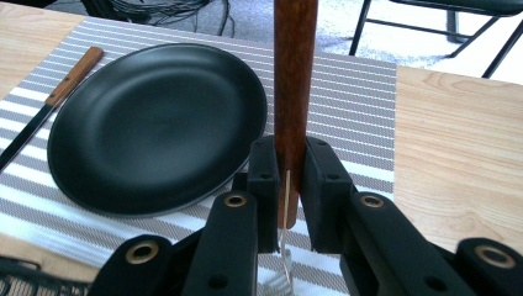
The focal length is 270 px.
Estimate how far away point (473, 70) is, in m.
1.114
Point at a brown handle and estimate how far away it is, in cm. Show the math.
Pixel: (85, 64)
Endpoints: (50, 106), (99, 48)
Span in the image = √((99 − 50)² + (106 − 48)²) = 76 px
True span ≈ 9.7 cm
Distance = focal length × true span / span in the image = 270 × 9.7 / 76 = 34.5 cm
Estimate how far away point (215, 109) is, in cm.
28.5
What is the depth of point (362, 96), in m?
0.295
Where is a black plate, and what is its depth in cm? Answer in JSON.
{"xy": [158, 125], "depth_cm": 27.9}
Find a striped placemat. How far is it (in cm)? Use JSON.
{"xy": [353, 88], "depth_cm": 30.2}
